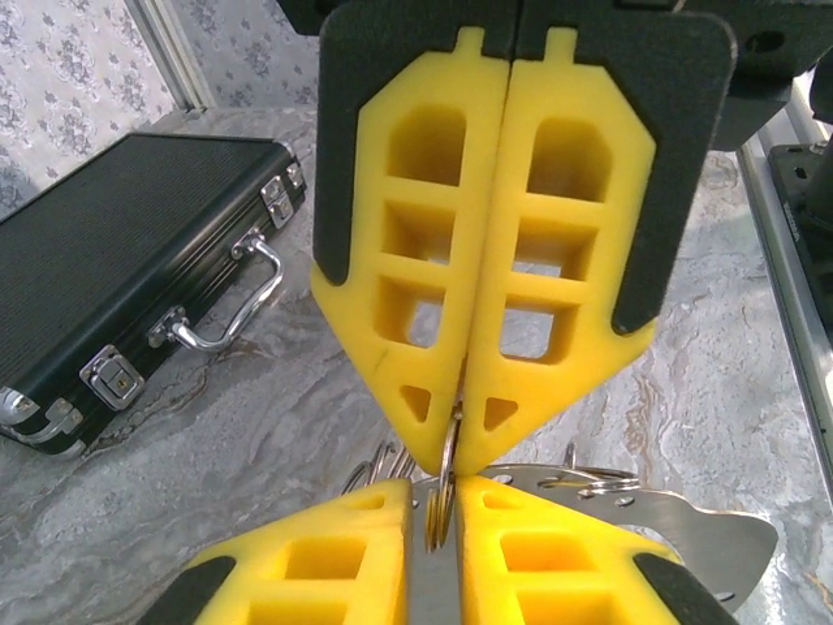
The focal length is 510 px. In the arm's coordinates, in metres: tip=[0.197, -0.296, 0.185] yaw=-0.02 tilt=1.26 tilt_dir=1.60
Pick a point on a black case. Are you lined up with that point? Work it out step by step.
Black case: at (128, 241)
Going straight down, the gripper lands at: (430, 505)
Gap right in the image ≈ -0.237 m
Gap up in the image ≈ 0.261 m
Image right, in the arm's axes = (cos(yaw), sin(yaw)) = (cos(-0.02), sin(-0.02)) = (1.000, -0.020)
Image up, in the arm's axes = (-sin(yaw), cos(yaw)) = (0.020, 1.000)
Move = gap right * image right + gap up * image up = -0.237 * (1.000, -0.020) + 0.261 * (0.020, 1.000) = (-0.232, 0.266) m
Goal = tip + move = (0.197, -0.296) + (-0.232, 0.266) = (-0.035, -0.030) m
Distance to move = sqrt((-0.232)^2 + 0.266^2) = 0.353 m
Lined up (within 0.02 m)? 0.353 >= 0.02, so no
